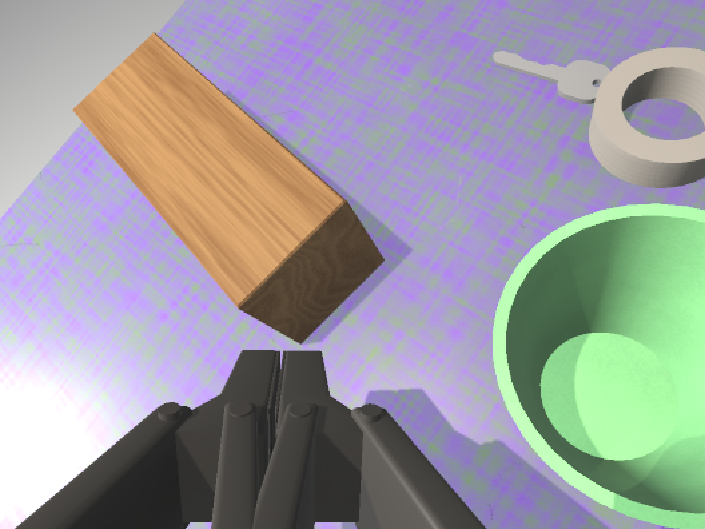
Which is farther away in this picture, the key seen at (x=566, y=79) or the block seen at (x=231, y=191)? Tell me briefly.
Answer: That's the key.
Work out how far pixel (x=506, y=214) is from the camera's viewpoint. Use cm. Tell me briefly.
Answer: I'd say 22 cm.
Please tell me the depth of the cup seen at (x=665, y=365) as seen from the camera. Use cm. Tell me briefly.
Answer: It's 18 cm away.
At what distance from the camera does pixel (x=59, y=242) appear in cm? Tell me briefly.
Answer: Looks like 28 cm.
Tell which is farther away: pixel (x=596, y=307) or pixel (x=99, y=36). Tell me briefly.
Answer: I'd go with pixel (x=99, y=36).
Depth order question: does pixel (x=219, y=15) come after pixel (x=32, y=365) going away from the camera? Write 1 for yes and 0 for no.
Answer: 1
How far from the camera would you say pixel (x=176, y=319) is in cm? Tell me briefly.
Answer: I'd estimate 25 cm.
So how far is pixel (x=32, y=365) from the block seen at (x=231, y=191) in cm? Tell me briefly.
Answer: 16 cm or so.
